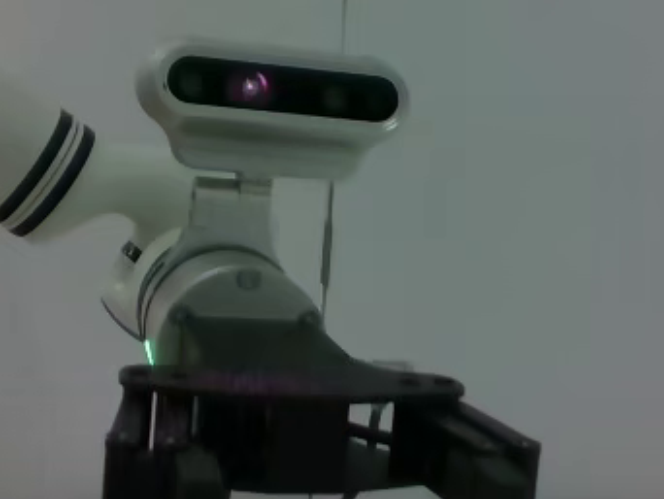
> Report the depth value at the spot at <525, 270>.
72.9cm.
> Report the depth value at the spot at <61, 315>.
71.4cm.
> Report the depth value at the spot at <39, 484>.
72.6cm.
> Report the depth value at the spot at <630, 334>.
73.9cm.
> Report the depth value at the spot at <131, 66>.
69.4cm.
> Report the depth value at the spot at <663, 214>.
72.9cm.
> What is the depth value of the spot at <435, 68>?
70.5cm.
